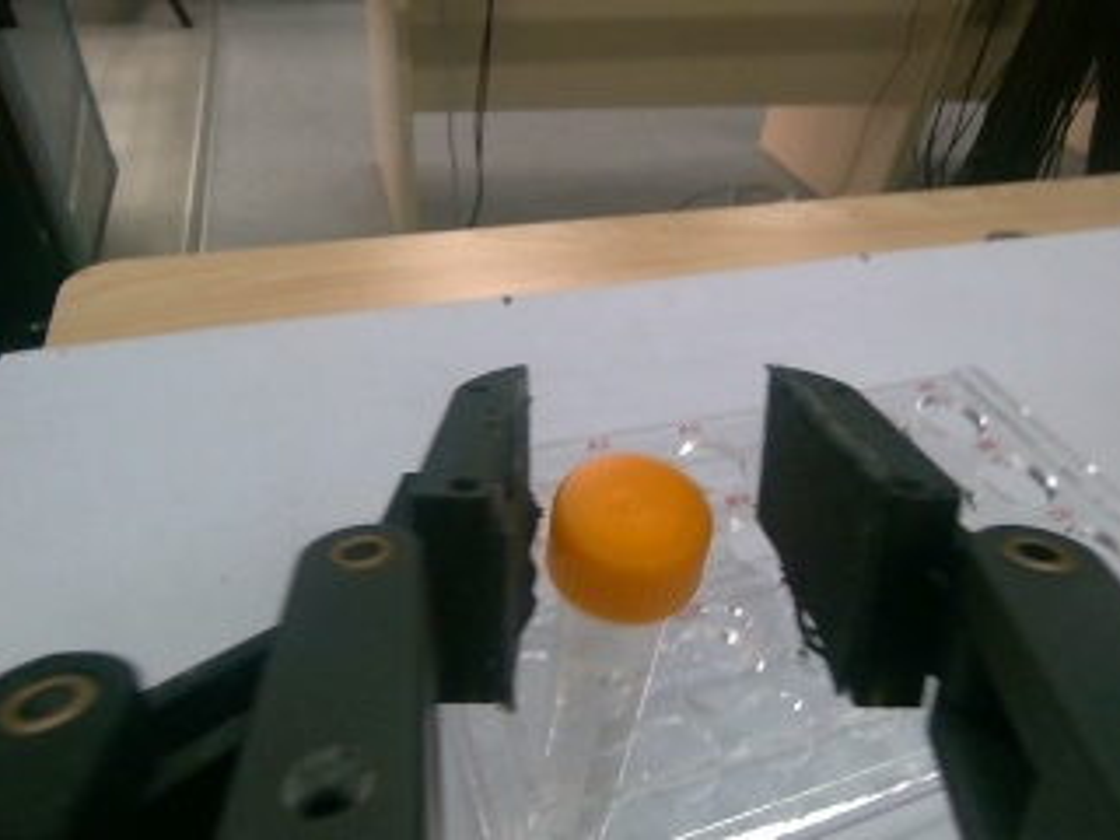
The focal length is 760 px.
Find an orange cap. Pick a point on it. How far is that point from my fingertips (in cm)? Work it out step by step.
Where the fingertips would meet: pixel (636, 433), depth ≈ 11.2 cm
Orange cap: pixel (628, 516), depth ≈ 9.6 cm
Ahead = object depth − fingertip depth = 9.6 − 11.2 = -1.6 cm
Right of the fingertips ≈ -0.2 cm
Down from the fingertips ≈ 1.0 cm
Distance = √(ahead² + right² + down²) = √((-1.6)² + (-0.2)² + 1.0²) = 1.9 cm
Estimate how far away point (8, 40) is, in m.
1.073
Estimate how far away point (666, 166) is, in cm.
216.4
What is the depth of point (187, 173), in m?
1.897
